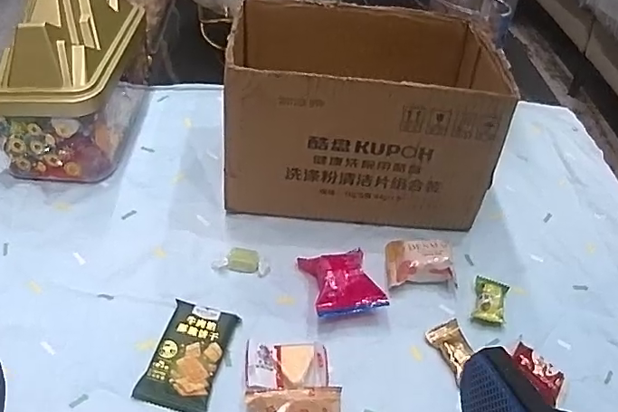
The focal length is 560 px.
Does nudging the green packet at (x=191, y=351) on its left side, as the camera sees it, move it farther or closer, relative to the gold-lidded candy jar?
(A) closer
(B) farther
B
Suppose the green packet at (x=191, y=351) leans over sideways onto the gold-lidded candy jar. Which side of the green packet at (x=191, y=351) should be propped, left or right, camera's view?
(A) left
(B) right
A
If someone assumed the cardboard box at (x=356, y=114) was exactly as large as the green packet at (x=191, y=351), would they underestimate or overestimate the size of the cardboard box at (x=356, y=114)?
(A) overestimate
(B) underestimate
B
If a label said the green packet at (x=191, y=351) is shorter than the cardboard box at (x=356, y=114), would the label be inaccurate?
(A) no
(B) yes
A
